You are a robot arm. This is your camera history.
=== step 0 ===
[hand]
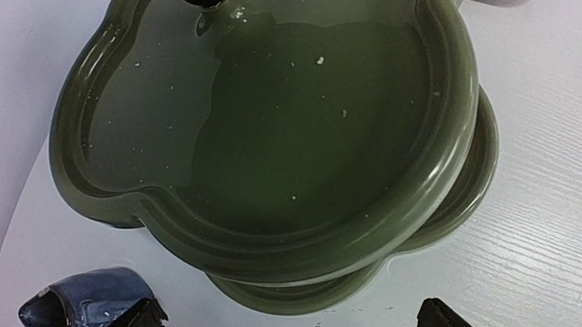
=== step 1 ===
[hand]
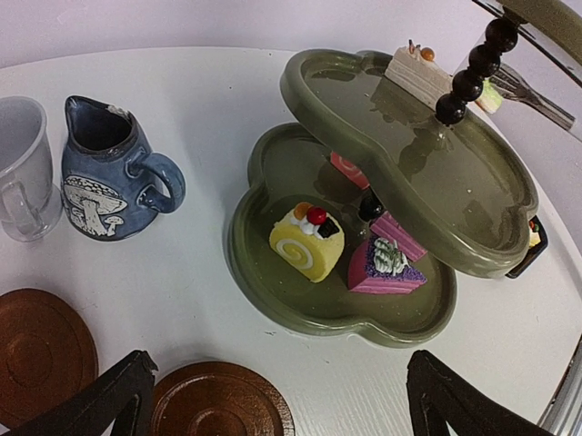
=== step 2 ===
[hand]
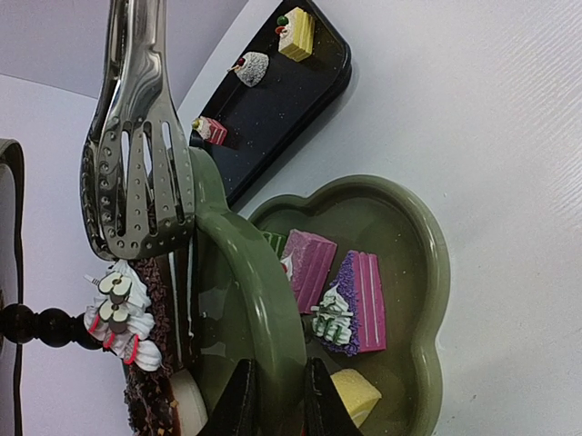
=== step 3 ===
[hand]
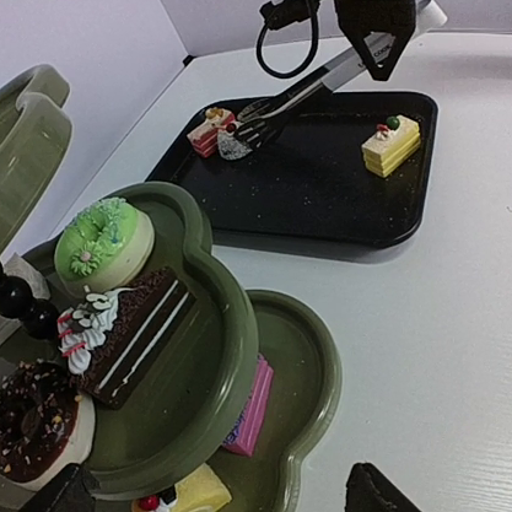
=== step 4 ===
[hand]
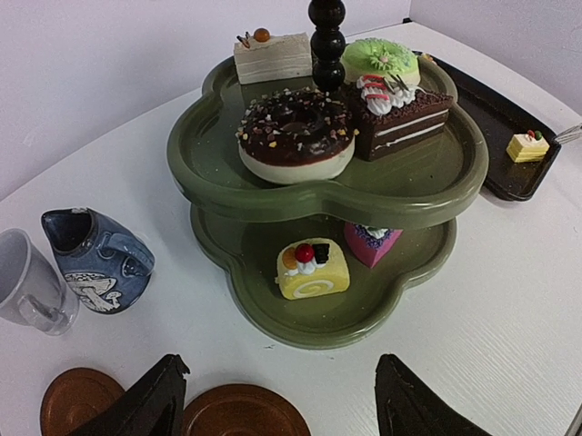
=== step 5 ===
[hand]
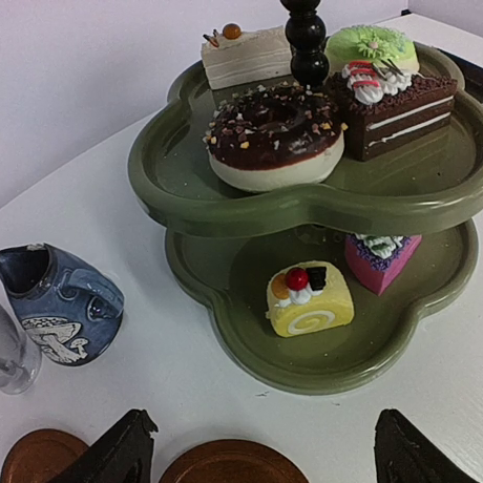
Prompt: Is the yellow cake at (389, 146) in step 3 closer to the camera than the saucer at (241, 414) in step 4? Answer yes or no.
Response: No

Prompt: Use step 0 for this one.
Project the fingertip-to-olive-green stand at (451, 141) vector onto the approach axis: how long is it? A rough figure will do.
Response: 2 centimetres

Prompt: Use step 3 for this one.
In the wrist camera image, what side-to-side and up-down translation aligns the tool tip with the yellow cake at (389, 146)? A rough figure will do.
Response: Right 17 centimetres / up 4 centimetres

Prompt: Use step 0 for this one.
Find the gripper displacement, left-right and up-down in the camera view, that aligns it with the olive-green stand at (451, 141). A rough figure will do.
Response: Right 4 centimetres / up 5 centimetres

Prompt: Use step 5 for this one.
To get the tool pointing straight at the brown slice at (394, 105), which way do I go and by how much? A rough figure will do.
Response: Right 6 centimetres / up 8 centimetres

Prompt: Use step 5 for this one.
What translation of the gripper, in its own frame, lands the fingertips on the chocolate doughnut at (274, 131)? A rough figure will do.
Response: Right 0 centimetres / up 7 centimetres / forward 10 centimetres

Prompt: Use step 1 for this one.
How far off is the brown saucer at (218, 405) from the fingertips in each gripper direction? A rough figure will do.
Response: Left 4 centimetres / down 11 centimetres / forward 5 centimetres

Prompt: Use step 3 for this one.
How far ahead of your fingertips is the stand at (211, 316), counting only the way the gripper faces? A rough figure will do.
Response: 12 centimetres

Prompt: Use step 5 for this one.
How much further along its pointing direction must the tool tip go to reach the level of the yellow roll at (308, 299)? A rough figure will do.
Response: 13 centimetres

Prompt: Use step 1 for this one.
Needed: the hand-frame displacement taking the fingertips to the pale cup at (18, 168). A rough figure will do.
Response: Left 16 centimetres / up 5 centimetres / forward 8 centimetres

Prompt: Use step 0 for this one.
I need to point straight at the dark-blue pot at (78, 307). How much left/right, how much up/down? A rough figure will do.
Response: Left 15 centimetres / down 10 centimetres

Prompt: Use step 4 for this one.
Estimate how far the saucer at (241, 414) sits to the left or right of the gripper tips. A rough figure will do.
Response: Left 3 centimetres

